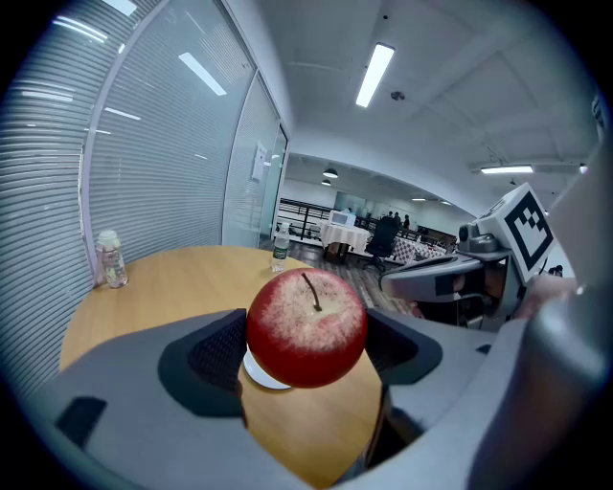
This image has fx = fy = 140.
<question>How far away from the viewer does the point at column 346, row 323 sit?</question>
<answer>Relative to the camera, the point at column 346, row 323 sits at a depth of 61 millimeters.</answer>
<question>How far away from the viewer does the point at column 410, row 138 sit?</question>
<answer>Relative to the camera, the point at column 410, row 138 sits at a depth of 2616 millimeters.</answer>
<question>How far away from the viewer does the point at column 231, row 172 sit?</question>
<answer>Relative to the camera, the point at column 231, row 172 sits at a depth of 1191 millimeters.</answer>
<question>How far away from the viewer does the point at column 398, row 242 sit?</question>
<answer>Relative to the camera, the point at column 398, row 242 sits at a depth of 2816 millimeters.</answer>
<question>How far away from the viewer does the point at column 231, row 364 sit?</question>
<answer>Relative to the camera, the point at column 231, row 364 sits at a depth of 57 millimeters.</answer>
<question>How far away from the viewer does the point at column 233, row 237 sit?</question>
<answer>Relative to the camera, the point at column 233, row 237 sits at a depth of 1553 millimeters.</answer>
